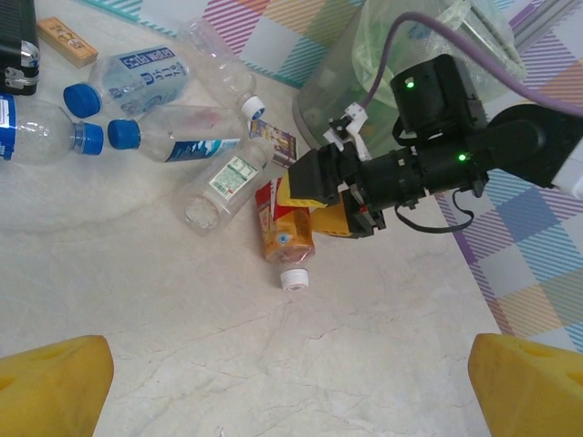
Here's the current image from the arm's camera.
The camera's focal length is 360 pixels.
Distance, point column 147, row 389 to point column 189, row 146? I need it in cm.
I get 24.5 cm.

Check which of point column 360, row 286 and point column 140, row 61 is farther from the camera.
That's point column 360, row 286.

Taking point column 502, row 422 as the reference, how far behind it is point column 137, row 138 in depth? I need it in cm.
My estimate is 28.4 cm.

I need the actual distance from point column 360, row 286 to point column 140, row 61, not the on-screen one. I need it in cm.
My estimate is 39.8 cm.

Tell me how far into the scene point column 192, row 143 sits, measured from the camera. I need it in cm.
Around 39.8 cm.

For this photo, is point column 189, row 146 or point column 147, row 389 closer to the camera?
Should be point column 147, row 389.

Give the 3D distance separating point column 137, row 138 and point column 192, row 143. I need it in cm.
Roughly 5.8 cm.

